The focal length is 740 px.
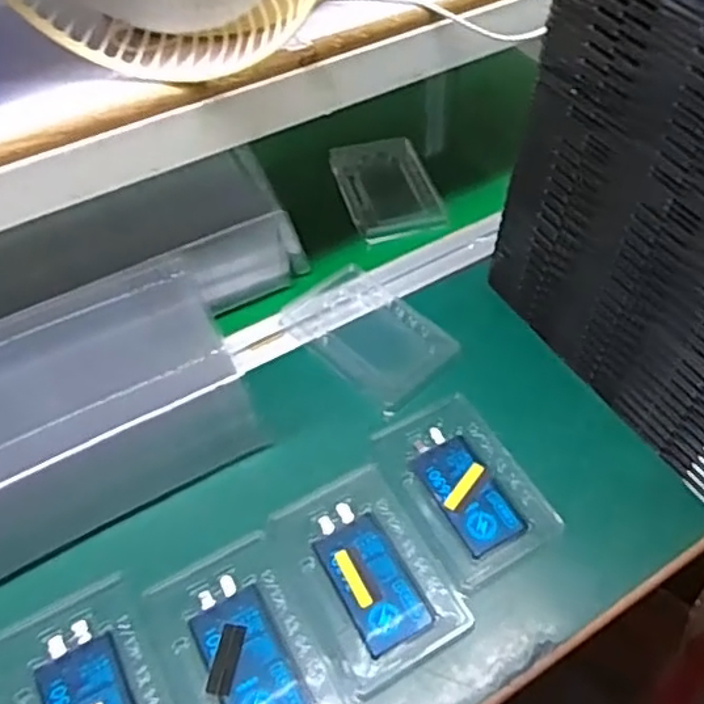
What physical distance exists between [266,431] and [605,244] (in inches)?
10.74

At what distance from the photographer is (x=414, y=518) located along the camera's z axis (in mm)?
502

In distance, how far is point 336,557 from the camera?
486 millimetres

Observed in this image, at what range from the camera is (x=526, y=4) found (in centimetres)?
52.4

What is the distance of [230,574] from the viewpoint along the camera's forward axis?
19.06 inches

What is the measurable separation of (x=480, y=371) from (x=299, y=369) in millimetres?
141

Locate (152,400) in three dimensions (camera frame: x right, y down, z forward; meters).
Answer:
(-0.126, 0.030, 0.481)

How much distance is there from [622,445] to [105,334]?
37.6cm

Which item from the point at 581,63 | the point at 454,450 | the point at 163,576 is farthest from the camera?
the point at 454,450

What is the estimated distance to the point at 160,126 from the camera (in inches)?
17.89

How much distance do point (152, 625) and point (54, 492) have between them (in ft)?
0.33

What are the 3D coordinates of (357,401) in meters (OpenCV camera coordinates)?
(0.005, 0.037, 0.564)

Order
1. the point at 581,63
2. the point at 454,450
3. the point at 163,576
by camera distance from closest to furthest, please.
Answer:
the point at 581,63 → the point at 163,576 → the point at 454,450

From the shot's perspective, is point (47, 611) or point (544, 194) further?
point (544, 194)

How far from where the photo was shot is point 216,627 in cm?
46.4

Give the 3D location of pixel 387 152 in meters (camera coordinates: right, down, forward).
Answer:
(0.037, -0.205, 0.751)

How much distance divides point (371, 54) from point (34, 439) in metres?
0.33

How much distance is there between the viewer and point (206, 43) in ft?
1.50

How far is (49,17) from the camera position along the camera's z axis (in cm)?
42.6

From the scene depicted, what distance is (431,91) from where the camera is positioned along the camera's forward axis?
0.97m

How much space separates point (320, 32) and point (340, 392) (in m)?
0.26

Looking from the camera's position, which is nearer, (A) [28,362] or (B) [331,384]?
(A) [28,362]

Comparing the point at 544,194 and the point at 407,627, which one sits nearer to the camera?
the point at 407,627
